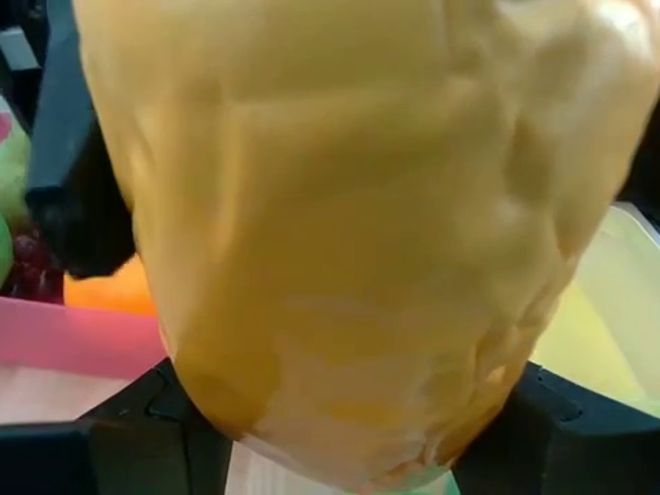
> Is the spot at 332,356 located more distant from the camera compared to the spot at 66,345? Reply YES or NO.
NO
> Would you say the spot at 312,461 sits under 10 cm away from the camera? Reply YES or NO.
YES
> Taking depth into account, what's the distance between the spot at 332,356 and the spot at 2,344? In cm, please. No need to be exact. Use a full sentence.
The spot at 332,356 and the spot at 2,344 are 25 cm apart.
> Which sits closer to the camera, the spot at 432,129 or the spot at 381,473, in this frame? Use a full sentence.
Of the spot at 381,473 and the spot at 432,129, the one nearer the lens is the spot at 432,129.
> Not the pixel distance, the real one: how far is the spot at 381,473 from the spot at 432,129? In cm, please. No need to be exact. Use a full sentence.
The spot at 432,129 lies at a distance from the spot at 381,473 of about 6 cm.
> How far is the spot at 312,461 to the spot at 399,358? In cm, please. No need to be exact. Use a full sentence.
The direct distance between the spot at 312,461 and the spot at 399,358 works out to 3 cm.
> How far into the scene is the spot at 399,358, counting from the camera? In cm, please. No need to be exact. Use a full sentence.
The camera is separated from the spot at 399,358 by 6 cm.
